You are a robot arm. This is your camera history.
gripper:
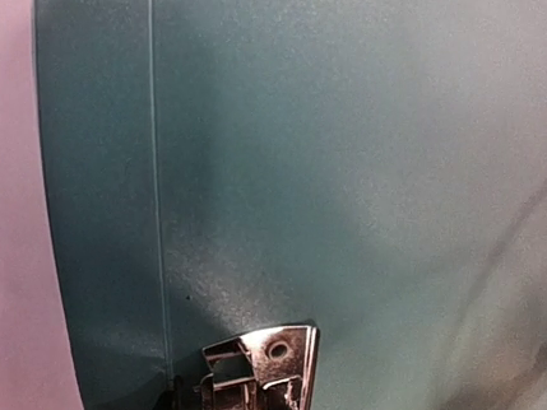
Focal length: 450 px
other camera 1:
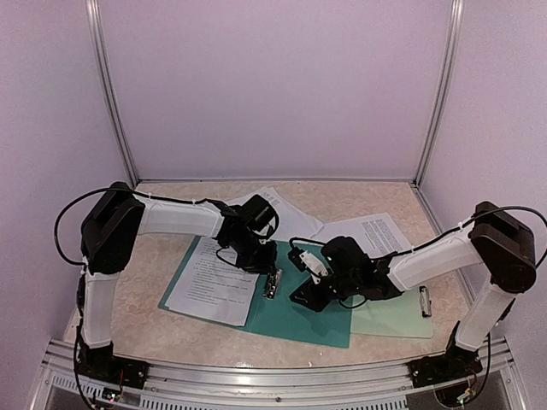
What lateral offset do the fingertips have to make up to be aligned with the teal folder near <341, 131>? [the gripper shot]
27 millimetres right.
